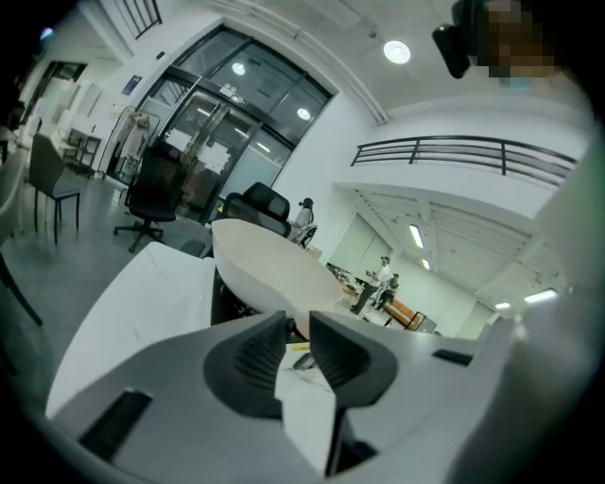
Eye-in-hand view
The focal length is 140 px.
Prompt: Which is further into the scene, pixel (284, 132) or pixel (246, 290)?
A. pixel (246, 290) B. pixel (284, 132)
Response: B.

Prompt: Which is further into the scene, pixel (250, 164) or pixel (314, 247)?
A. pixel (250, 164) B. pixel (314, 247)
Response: B.

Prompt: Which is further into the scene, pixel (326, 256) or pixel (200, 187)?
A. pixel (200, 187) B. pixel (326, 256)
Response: B.

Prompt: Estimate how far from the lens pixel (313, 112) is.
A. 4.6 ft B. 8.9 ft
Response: B.

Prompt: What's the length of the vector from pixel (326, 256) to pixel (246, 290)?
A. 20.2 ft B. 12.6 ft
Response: B.

